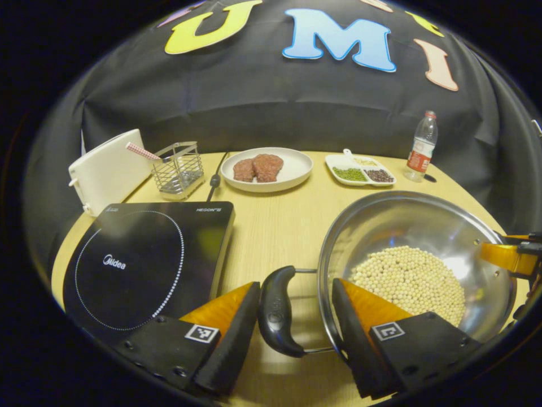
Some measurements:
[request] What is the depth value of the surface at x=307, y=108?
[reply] Somewhere near 18.2 inches.
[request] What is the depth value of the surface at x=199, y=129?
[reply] Somewhere near 20.4 inches.
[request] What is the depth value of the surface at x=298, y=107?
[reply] Somewhere near 18.1 inches.
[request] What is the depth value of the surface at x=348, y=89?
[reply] Somewhere near 15.9 inches.
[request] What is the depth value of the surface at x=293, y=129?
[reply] Somewhere near 19.9 inches.
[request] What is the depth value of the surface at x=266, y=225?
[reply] Somewhere near 11.3 inches.
